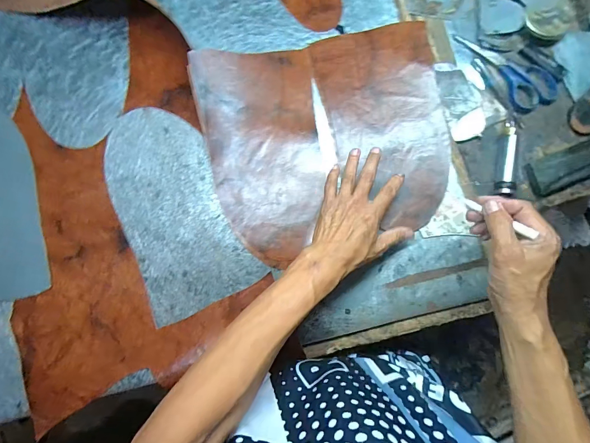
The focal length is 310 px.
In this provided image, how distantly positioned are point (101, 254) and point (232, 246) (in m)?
0.19

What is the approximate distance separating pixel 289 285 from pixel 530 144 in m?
0.44

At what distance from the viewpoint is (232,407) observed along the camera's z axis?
27.7cm

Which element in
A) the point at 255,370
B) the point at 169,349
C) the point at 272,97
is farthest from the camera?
the point at 272,97

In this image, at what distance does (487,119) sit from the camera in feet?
1.60

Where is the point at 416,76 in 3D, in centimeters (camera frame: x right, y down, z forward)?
(18.3, -21.8, 47.4)

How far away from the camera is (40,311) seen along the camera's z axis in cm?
44.1

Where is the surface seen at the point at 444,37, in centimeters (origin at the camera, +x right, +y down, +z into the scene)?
(24.2, -29.9, 51.2)

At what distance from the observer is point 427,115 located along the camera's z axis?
1.532 feet

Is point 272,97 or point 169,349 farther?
point 272,97

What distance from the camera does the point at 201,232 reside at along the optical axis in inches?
18.12

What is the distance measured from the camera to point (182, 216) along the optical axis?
1.522 ft

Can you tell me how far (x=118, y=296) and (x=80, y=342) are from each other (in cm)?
8.1

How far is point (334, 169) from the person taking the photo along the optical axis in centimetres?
43.7

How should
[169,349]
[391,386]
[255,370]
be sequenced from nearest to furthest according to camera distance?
[255,370] < [391,386] < [169,349]

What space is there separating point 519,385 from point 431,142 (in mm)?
318

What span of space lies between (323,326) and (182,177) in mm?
296

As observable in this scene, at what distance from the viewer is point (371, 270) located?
444mm

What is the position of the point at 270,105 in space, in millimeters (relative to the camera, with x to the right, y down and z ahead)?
(-37, -175, 474)

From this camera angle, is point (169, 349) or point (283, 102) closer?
point (169, 349)

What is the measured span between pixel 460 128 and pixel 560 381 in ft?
1.15

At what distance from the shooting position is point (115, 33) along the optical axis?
0.50 m

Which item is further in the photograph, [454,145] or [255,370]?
[454,145]
